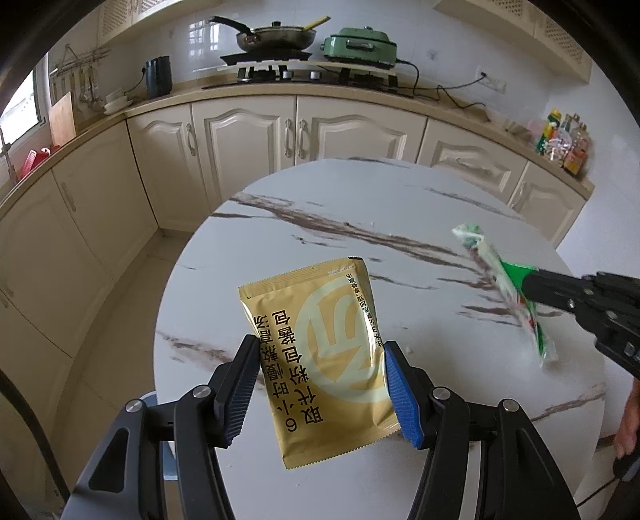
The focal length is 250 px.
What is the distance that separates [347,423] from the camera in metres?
0.104

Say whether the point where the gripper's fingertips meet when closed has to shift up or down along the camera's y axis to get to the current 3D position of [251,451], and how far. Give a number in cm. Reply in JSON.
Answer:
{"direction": "down", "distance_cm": 11.9}

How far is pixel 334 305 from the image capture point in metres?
0.120

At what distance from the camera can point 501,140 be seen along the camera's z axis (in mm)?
646

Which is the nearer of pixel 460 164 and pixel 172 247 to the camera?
pixel 460 164

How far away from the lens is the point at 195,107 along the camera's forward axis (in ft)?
2.451

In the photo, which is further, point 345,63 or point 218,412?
point 345,63

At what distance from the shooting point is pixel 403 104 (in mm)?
665

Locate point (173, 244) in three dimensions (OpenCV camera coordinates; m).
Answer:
(-0.900, -0.227, 1.389)

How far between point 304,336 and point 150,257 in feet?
5.167

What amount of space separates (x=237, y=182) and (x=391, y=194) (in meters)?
0.799

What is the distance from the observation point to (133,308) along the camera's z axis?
1085 mm

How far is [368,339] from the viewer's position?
11.6 cm

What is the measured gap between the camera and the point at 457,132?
68.8 cm

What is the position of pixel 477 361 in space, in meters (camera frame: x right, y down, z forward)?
(0.186, 0.094, 0.251)

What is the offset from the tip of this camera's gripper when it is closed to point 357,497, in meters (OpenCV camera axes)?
(0.034, 0.157, 0.036)

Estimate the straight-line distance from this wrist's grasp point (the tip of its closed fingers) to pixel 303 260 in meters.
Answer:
0.213

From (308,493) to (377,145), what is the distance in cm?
94.6

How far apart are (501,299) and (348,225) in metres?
0.259

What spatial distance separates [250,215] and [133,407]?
36.0 cm

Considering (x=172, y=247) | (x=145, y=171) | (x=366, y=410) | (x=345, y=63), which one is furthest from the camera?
(x=172, y=247)

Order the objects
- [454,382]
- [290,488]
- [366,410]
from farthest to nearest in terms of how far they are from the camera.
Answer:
[454,382] → [290,488] → [366,410]

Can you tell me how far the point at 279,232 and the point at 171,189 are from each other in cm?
108.5

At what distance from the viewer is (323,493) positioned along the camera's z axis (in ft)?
0.554

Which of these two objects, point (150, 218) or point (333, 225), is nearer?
point (333, 225)

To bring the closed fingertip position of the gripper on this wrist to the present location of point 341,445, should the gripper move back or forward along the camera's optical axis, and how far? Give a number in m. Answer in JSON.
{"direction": "back", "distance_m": 0.031}

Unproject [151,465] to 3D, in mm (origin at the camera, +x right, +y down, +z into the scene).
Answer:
(-48, 53, 47)
